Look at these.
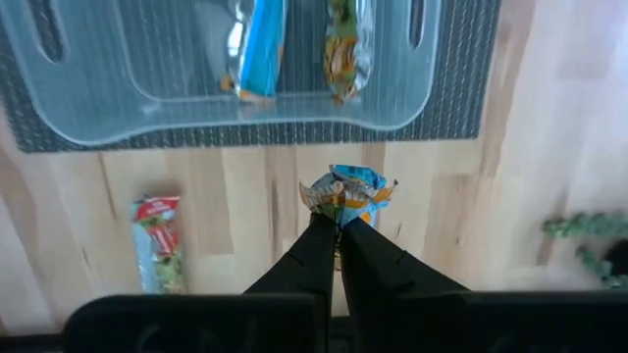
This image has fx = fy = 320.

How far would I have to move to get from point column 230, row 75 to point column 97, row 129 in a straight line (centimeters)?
9.0
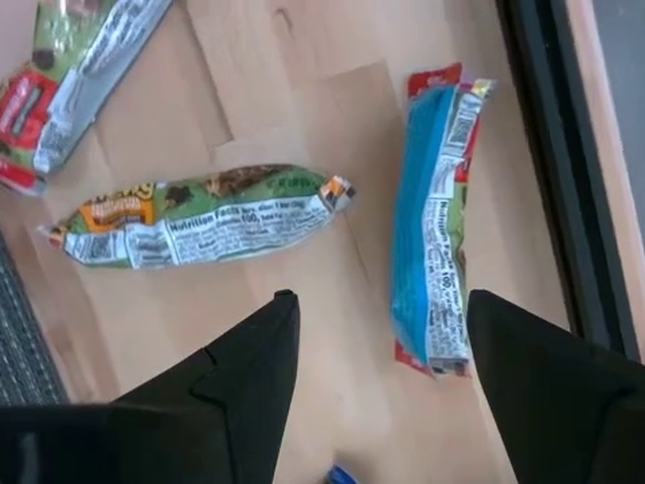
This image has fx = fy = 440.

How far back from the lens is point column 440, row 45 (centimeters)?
18.8
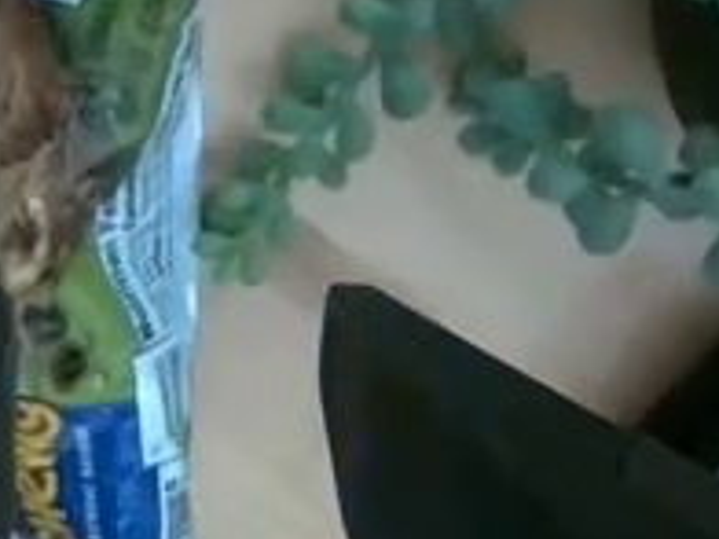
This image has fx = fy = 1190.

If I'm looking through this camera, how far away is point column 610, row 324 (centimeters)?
24.4
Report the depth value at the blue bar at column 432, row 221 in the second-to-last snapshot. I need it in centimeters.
17.6
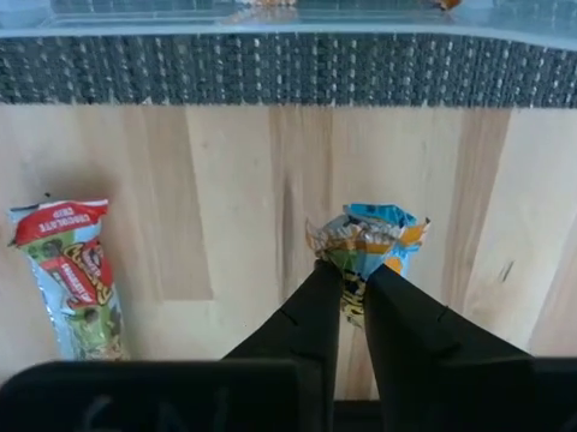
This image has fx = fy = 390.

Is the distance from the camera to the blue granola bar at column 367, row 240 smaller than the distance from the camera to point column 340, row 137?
Yes
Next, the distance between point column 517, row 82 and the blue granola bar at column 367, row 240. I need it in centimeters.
10.3
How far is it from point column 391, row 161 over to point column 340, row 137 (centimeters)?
2.4
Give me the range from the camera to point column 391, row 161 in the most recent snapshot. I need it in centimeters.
16.4
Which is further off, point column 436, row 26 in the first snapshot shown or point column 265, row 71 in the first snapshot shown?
point column 265, row 71 in the first snapshot shown
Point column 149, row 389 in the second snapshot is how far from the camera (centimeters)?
6.3
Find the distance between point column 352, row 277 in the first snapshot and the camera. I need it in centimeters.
8.6
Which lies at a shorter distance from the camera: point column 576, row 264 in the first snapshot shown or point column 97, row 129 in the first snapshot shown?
point column 97, row 129 in the first snapshot shown
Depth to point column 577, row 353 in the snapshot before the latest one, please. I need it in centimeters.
24.5
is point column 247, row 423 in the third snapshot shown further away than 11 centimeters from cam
Yes
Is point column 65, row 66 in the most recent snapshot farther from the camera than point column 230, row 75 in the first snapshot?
No
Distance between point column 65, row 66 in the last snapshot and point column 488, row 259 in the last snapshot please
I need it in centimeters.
20.1
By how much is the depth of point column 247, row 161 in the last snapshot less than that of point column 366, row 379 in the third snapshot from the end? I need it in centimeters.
4.2
